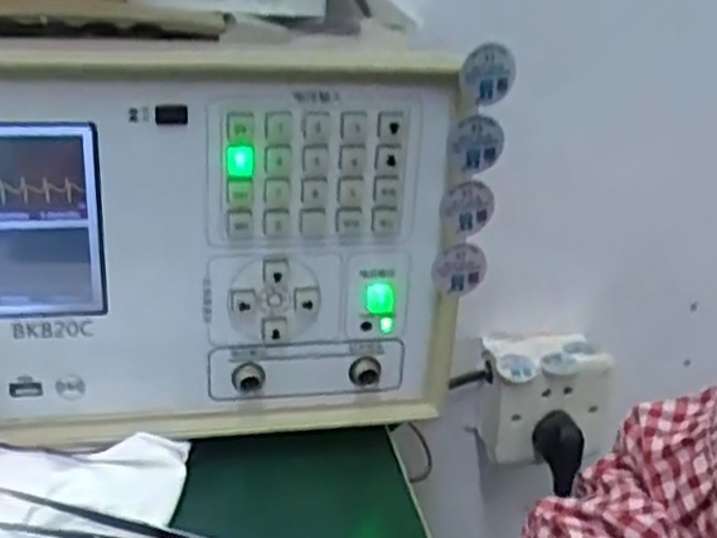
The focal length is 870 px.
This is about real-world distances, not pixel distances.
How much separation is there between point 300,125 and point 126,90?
0.075 metres

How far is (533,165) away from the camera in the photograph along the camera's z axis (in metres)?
0.591

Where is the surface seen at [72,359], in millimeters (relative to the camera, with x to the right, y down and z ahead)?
(-134, 42, 402)

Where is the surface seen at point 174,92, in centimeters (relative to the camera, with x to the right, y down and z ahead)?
(-7.7, -7.4, 36.2)

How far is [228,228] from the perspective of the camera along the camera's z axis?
0.394m

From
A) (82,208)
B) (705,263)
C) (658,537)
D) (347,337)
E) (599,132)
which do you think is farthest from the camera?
(705,263)

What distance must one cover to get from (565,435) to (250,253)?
32.5 centimetres

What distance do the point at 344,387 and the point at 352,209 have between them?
0.096m

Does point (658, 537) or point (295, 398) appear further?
point (295, 398)

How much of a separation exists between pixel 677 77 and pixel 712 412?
0.352 metres

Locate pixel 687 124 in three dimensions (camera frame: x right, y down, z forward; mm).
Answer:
(237, -105, 640)

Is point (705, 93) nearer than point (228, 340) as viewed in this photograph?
No

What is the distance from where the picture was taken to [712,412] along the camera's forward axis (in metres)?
0.340

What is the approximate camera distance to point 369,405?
444 mm

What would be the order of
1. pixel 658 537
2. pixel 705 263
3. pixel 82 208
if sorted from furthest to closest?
pixel 705 263
pixel 82 208
pixel 658 537

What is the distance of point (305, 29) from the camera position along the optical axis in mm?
443

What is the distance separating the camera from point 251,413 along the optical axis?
0.430m

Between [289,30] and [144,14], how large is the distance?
7.2 cm

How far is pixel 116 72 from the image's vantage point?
0.359m

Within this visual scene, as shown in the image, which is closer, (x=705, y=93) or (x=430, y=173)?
(x=430, y=173)

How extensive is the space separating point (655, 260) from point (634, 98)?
0.131m

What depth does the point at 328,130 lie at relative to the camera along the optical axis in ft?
1.248

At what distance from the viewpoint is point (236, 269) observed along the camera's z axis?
400 mm
